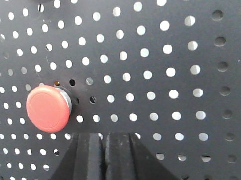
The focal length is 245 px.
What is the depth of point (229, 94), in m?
0.17
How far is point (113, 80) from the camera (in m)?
0.20
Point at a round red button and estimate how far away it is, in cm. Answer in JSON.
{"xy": [48, 108], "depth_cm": 20.5}
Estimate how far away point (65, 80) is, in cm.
22.3
